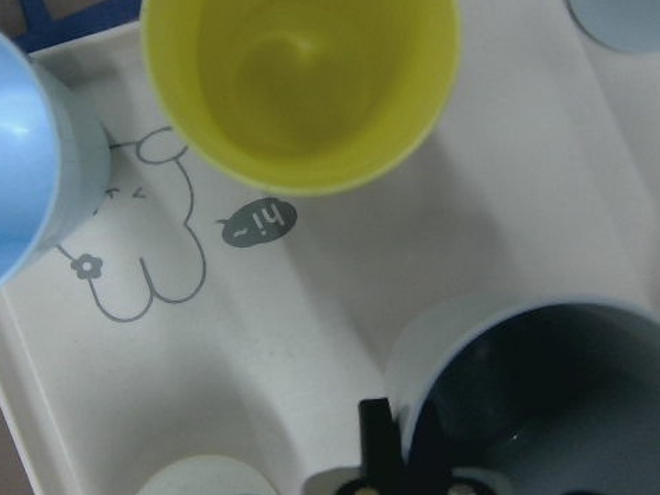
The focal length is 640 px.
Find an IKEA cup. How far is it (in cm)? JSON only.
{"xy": [300, 15], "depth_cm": 22.9}
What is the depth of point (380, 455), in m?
0.13
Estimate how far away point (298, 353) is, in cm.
24.2
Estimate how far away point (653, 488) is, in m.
0.16
